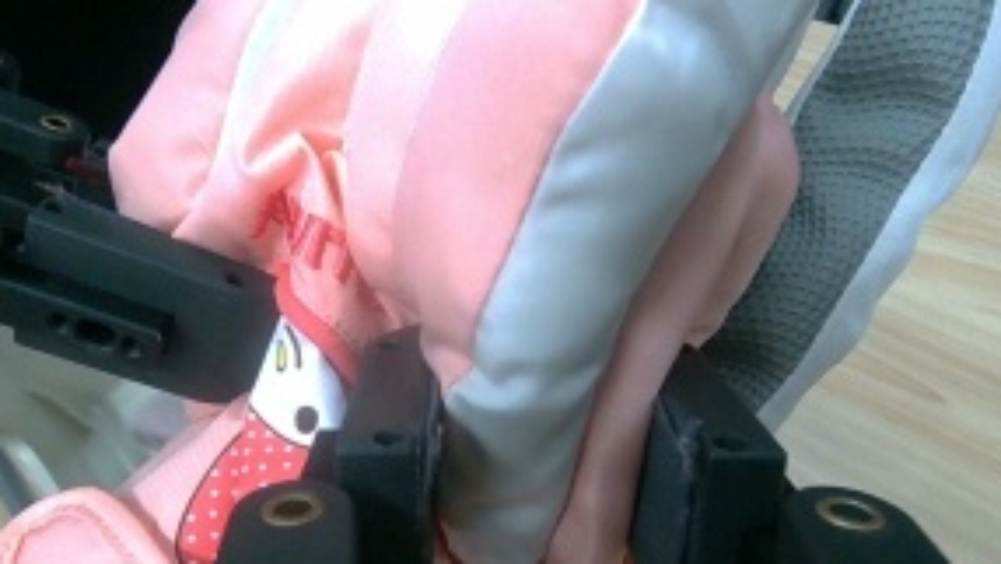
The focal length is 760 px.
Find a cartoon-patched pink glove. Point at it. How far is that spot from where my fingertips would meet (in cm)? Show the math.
Where the fingertips would meet: at (510, 401), depth ≈ 11.2 cm
Cartoon-patched pink glove: at (460, 127), depth ≈ 7.3 cm
Forward = object depth - fingertip depth = 7.3 - 11.2 = -3.9 cm
Right of the fingertips ≈ -0.8 cm
Down from the fingertips ≈ -2.8 cm
Distance = √(forward² + right² + down²) = √((-3.9)² + (-0.8)² + (-2.8)²) = 4.9 cm
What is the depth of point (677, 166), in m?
0.07
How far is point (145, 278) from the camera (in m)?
0.09
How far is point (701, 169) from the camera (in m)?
0.07
